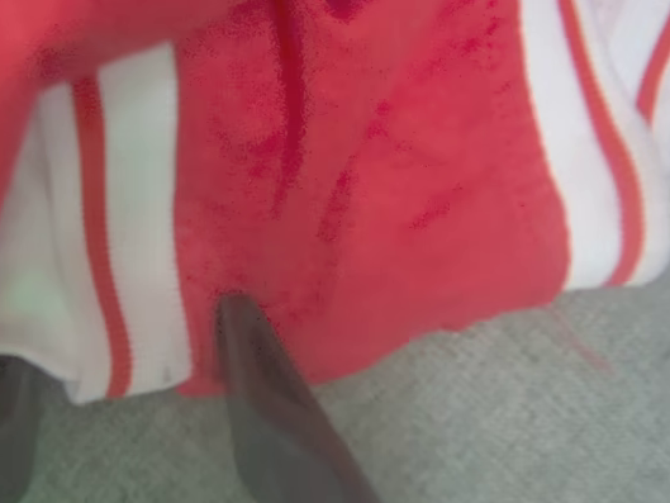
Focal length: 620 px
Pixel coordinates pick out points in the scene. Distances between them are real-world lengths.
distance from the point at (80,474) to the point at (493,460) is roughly 2.6 inches
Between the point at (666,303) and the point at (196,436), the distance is 3.1 inches.
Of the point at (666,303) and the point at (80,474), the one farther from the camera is the point at (666,303).
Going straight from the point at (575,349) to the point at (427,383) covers 1.0 inches.
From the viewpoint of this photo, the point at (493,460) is 4.2 inches away.
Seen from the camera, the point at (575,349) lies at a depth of 4.4 inches.
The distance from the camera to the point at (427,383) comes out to 4.1 inches.
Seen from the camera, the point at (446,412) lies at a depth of 4.1 inches.
